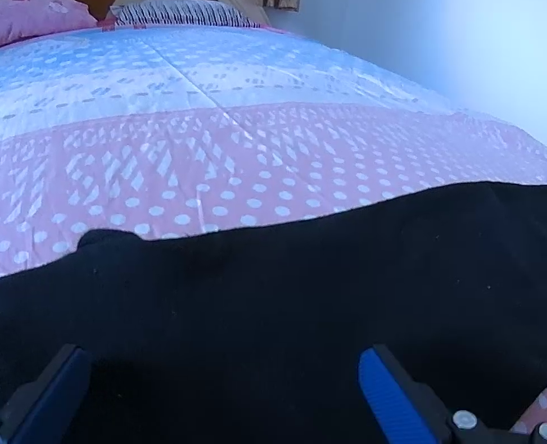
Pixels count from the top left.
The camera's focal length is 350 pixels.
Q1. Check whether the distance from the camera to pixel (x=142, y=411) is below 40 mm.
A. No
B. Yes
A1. A

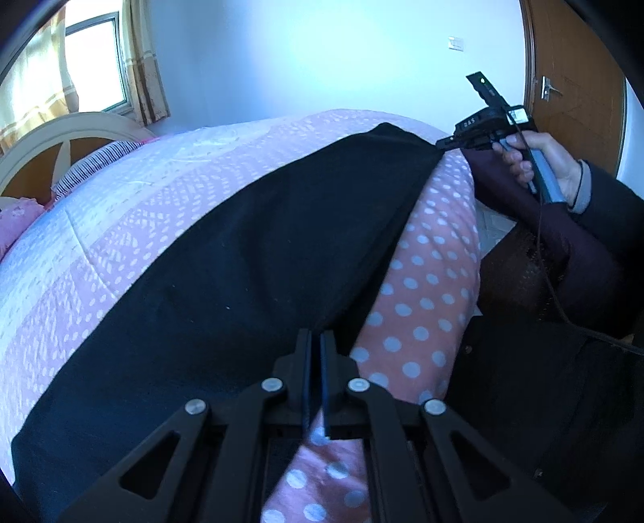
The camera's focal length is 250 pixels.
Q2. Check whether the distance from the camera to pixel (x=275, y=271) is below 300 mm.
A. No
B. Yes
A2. B

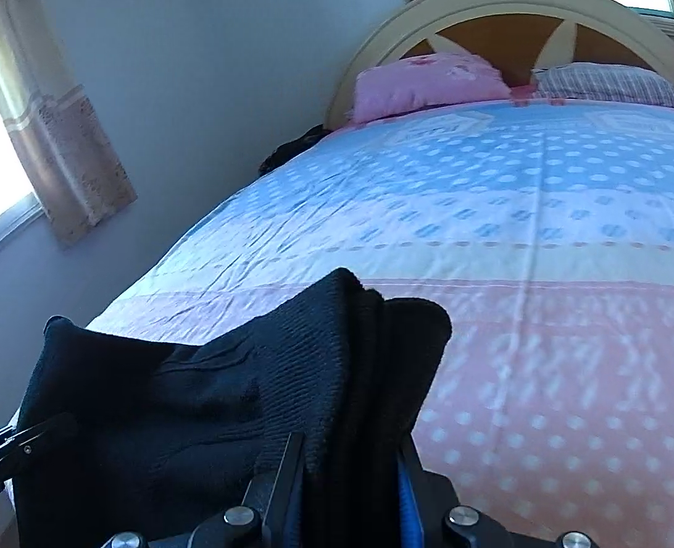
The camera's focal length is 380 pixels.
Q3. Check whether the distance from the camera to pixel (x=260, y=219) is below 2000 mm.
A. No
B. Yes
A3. B

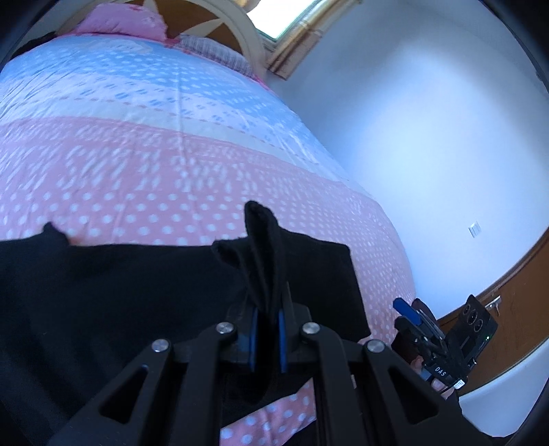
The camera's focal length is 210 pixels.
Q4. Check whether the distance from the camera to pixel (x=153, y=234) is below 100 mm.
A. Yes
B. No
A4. B

